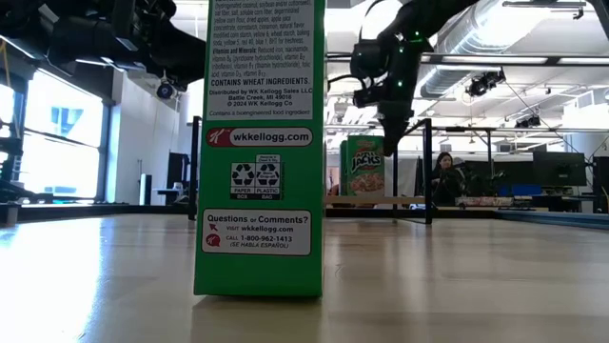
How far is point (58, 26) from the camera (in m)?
0.383
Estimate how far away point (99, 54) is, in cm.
39.4
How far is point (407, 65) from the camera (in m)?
0.565
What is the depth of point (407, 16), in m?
0.551
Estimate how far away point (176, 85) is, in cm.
46.7
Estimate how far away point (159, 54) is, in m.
0.369
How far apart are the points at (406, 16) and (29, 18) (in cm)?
55.2
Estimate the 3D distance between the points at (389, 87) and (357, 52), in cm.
10.2
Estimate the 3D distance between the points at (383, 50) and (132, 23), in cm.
43.9
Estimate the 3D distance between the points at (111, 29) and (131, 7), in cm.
3.1
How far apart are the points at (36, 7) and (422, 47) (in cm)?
56.2
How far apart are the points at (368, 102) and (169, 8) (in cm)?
36.4
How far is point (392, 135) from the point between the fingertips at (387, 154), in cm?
4.1
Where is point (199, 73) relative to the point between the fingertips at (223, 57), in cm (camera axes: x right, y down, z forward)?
-3.9, 1.5, 2.2
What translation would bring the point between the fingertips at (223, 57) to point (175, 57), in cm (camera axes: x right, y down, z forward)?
-4.7, 1.5, -4.0
